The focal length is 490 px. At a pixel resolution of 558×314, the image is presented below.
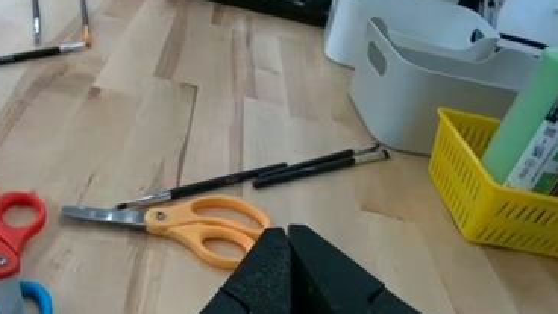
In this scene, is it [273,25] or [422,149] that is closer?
[422,149]

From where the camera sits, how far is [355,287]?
7.6 centimetres

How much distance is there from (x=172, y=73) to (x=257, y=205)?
0.640ft

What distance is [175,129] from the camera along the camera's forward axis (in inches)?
14.99

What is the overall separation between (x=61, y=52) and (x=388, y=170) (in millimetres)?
312

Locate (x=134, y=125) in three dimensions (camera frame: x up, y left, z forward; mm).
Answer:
(24, 111, 369)

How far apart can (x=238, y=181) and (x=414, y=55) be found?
28.9 centimetres

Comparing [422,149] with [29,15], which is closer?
[422,149]

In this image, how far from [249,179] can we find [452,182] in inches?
6.18

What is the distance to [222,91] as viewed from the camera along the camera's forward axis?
0.46 m

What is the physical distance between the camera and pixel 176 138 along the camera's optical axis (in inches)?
14.52

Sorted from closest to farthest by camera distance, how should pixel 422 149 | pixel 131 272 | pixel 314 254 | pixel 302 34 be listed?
pixel 314 254
pixel 131 272
pixel 422 149
pixel 302 34

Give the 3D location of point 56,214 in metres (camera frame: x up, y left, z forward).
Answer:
(-0.033, 0.127, 0.269)

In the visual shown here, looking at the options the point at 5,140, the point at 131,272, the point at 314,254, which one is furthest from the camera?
the point at 5,140

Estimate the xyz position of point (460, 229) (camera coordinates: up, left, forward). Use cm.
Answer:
(-5.4, -13.2, 37.2)

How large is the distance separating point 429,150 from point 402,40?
16.5 cm

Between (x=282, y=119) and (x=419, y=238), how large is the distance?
16.3cm

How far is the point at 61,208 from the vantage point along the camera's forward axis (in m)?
0.27

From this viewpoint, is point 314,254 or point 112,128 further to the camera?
point 112,128

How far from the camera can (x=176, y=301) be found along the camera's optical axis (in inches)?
9.63

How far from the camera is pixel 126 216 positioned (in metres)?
0.28

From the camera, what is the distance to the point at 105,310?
228mm

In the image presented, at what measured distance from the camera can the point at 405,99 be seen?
16.87 inches
